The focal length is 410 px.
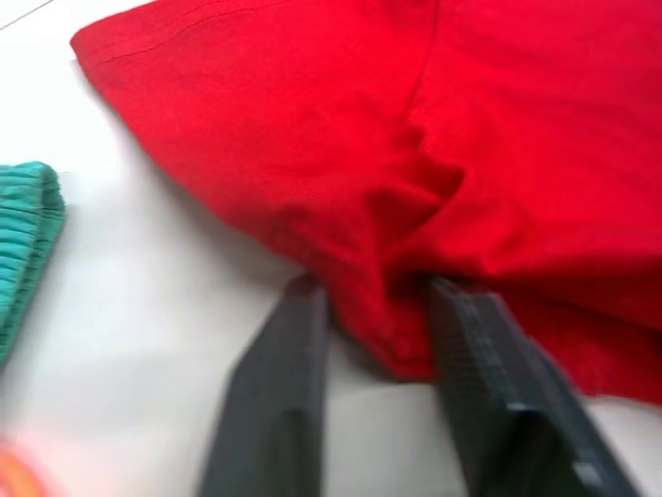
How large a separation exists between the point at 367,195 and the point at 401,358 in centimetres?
3.5

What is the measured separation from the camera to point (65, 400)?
0.091 meters

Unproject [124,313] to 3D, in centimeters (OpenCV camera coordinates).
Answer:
(-5.2, 1.7, 10.2)

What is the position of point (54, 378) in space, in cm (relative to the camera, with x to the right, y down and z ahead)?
(-6.5, 3.0, 9.4)

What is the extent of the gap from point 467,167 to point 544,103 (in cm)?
4.9

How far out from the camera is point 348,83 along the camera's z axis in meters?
0.131

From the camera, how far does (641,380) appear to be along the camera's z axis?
84 mm

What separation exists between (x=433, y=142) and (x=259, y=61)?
0.069 metres

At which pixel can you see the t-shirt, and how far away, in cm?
(433, 136), 11.1 cm

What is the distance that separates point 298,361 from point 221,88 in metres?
0.101

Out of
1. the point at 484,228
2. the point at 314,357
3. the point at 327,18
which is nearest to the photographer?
the point at 314,357

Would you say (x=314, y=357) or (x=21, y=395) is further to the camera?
(x=21, y=395)

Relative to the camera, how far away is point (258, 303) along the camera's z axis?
0.330 feet

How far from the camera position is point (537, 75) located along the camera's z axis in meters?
0.134

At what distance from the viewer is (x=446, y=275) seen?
0.279 feet

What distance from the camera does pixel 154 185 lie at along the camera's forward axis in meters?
0.123

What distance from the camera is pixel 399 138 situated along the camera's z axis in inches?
4.51

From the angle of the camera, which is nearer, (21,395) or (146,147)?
(21,395)
